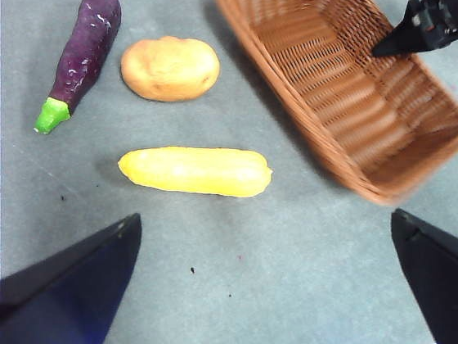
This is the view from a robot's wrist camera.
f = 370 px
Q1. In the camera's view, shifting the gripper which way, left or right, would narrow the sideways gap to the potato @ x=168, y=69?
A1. left

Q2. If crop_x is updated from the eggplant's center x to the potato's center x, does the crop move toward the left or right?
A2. right

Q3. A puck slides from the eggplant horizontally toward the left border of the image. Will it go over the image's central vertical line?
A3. no

